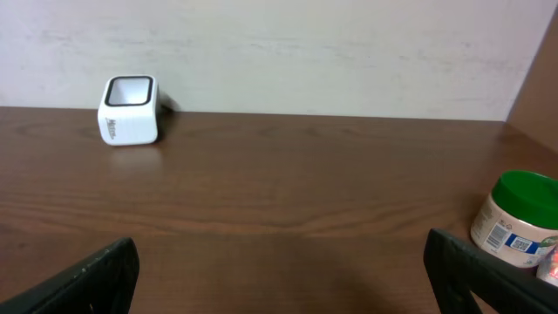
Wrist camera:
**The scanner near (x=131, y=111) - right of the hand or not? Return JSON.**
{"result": false}

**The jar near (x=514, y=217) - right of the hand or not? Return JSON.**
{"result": true}

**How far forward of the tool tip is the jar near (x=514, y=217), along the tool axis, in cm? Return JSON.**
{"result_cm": 14.9}

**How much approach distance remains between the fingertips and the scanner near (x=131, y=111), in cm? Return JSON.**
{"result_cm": 36.4}

